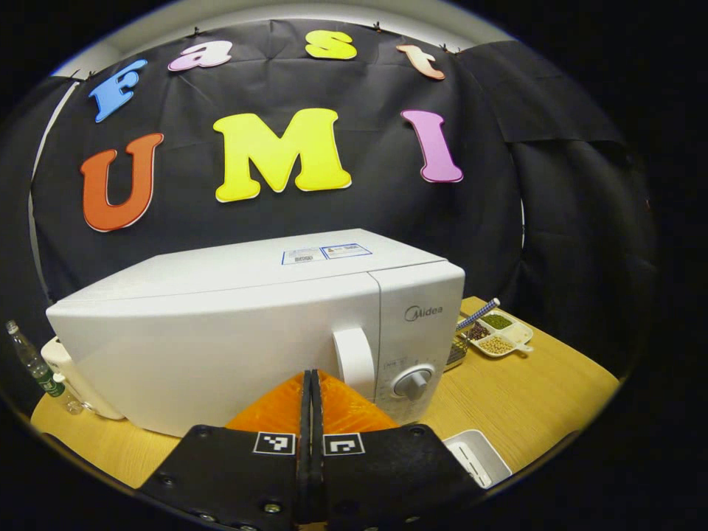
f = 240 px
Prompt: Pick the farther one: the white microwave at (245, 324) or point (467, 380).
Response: Point (467, 380)

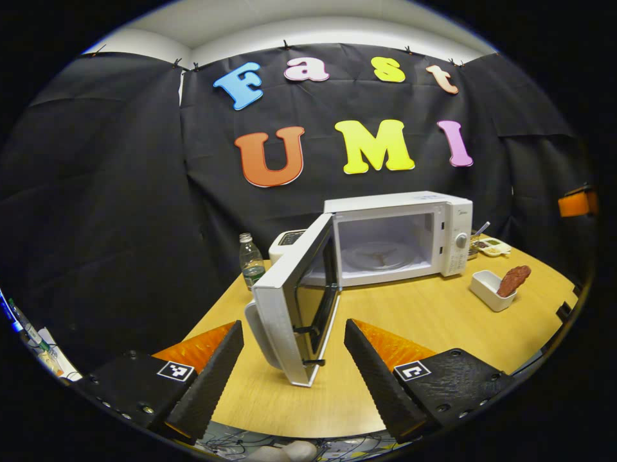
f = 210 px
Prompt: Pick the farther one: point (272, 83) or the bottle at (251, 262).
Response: Point (272, 83)

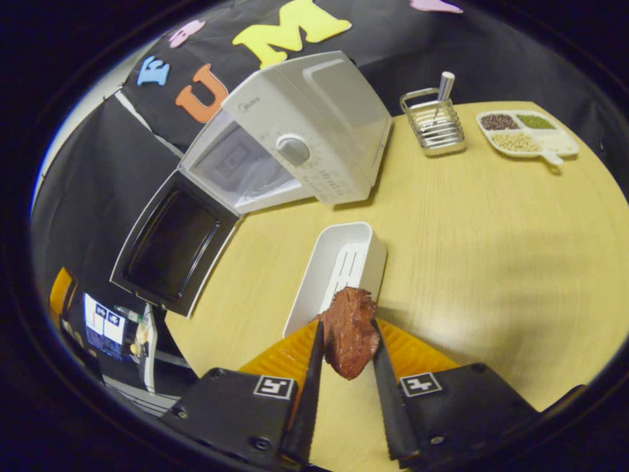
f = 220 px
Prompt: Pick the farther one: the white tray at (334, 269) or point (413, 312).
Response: The white tray at (334, 269)

